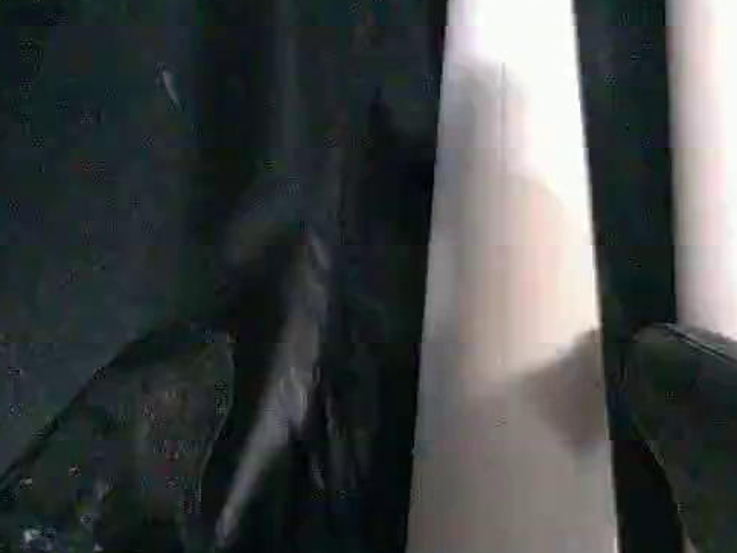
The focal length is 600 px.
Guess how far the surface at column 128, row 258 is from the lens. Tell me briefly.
About 14.8 cm.

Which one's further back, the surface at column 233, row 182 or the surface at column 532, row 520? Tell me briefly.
Probably the surface at column 233, row 182.

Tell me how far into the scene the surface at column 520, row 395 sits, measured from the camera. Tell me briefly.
The depth is 10.9 cm.

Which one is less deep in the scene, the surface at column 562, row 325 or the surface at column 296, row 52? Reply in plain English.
The surface at column 562, row 325, by the look of it.

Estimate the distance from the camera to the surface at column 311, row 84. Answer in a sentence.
The camera is 17.0 cm from the surface at column 311, row 84.

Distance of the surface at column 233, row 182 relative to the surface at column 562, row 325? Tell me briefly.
They're about 9.0 cm apart.

